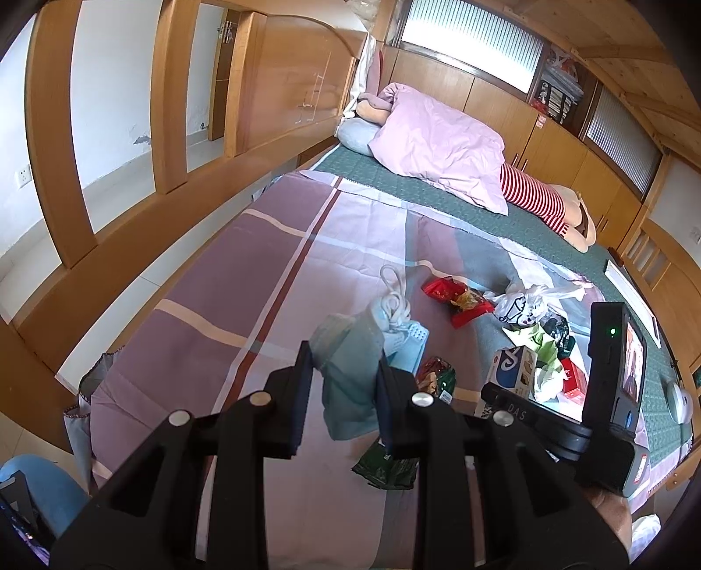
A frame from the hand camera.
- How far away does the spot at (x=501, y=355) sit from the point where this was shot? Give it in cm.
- Approx. 24.3 cm
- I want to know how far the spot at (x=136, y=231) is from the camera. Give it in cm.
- Approx. 21.4 cm
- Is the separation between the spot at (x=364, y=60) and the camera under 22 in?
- No
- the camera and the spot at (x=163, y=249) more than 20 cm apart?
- Yes
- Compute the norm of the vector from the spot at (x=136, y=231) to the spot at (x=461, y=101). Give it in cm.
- Approx. 136.6 cm
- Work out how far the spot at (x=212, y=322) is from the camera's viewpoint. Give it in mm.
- Approx. 253 mm
